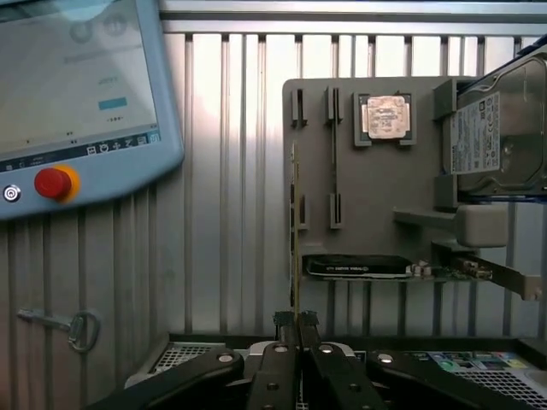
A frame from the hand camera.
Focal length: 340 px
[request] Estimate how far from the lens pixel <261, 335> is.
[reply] 0.37m from the camera.
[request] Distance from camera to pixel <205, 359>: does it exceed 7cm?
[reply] yes
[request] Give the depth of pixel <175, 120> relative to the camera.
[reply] Estimated at 0.33m.
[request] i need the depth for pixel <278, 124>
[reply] About 0.37m.
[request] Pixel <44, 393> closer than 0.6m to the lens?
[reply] yes
